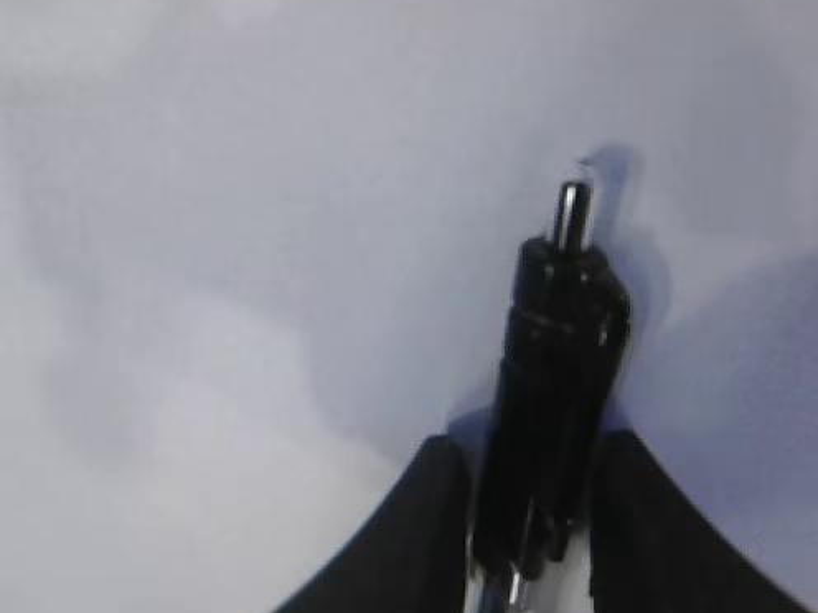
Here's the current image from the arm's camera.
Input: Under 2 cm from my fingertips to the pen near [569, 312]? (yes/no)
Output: No
